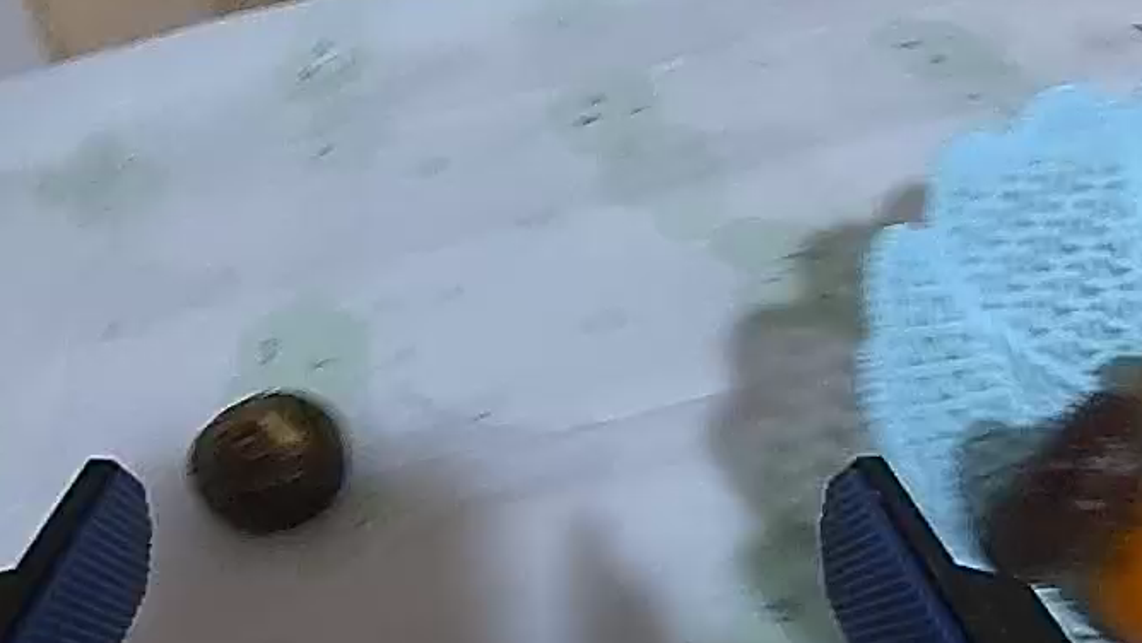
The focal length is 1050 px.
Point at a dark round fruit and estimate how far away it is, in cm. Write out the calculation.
Position in the image: (264, 466)
Edges: (239, 402), (300, 524)
Span in the image = √((300 − 239)² + (524 − 402)²) = 136 px
True span ≈ 3.4 cm
Depth = focal length × true span ÷ span in the image = 1050 × 3.4 ÷ 136 = 26.2 cm
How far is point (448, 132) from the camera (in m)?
0.408
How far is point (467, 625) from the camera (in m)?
0.214
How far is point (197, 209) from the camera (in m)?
0.398
